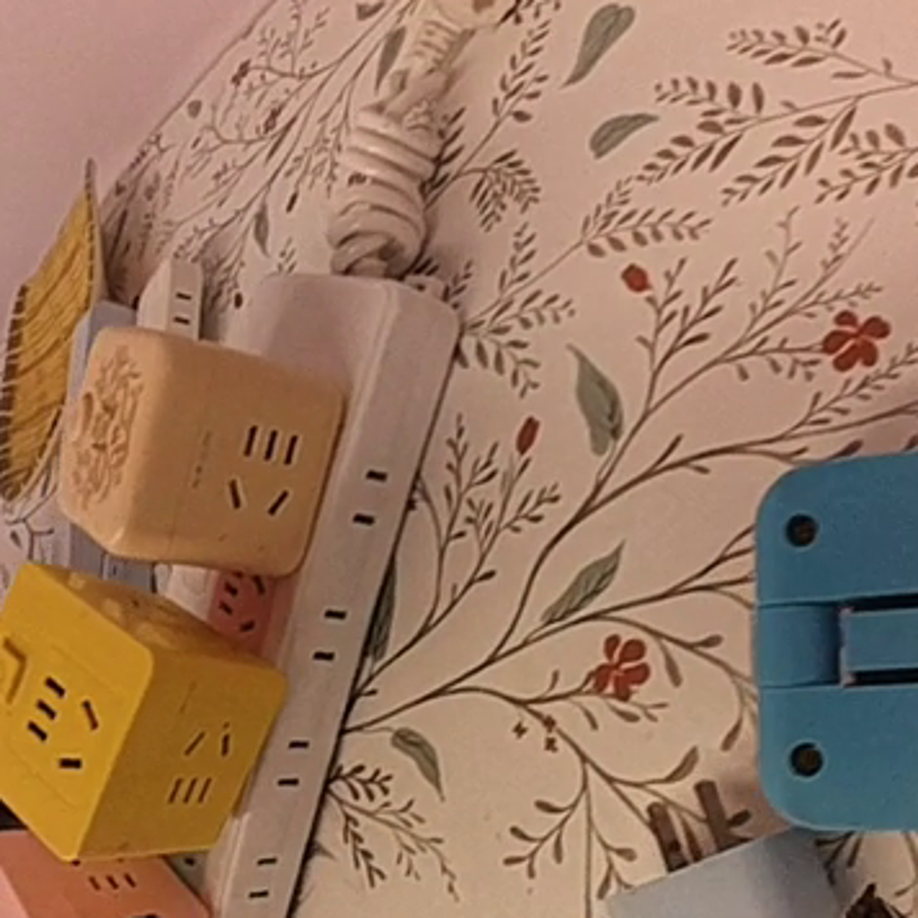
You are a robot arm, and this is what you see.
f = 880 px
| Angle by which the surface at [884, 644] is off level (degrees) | 10 degrees |
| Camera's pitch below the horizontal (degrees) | 42 degrees |
